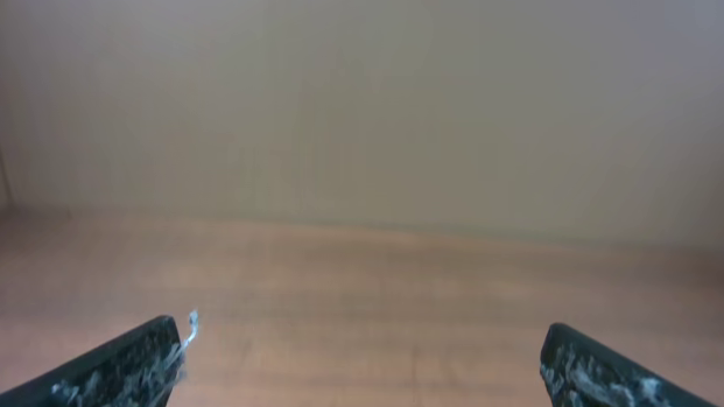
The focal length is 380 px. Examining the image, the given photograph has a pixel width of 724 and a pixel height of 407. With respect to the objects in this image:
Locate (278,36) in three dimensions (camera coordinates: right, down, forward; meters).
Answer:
(-0.122, -0.243, 0.551)

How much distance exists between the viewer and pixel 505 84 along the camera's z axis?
22.78 inches

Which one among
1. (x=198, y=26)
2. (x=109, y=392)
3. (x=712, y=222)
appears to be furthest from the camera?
(x=712, y=222)

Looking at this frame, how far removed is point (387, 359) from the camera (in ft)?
1.22

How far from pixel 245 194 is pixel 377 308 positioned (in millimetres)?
320

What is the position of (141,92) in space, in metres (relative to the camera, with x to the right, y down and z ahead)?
(-0.336, -0.169, 0.577)

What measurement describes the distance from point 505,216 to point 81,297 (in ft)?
2.03

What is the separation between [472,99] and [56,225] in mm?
657

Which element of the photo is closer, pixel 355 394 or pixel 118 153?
pixel 355 394

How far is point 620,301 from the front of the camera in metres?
0.51

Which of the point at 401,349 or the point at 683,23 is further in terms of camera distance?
the point at 683,23

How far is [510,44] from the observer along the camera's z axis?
55.7 cm

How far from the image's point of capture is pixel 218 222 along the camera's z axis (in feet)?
2.05

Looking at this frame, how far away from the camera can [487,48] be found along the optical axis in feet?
1.83

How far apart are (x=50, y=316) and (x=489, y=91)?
622mm

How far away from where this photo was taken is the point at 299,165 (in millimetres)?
623

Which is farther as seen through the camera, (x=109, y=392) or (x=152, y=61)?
(x=152, y=61)

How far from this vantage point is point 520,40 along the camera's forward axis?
1.820 feet

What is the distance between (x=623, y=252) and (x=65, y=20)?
37.42 inches

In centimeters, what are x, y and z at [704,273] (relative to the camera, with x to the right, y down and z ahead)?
(56.0, 11.4, 60.3)

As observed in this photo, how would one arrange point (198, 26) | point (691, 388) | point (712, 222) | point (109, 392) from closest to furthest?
point (109, 392) < point (691, 388) < point (198, 26) < point (712, 222)

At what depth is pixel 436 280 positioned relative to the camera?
51.7 cm

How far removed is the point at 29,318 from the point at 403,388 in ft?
1.24
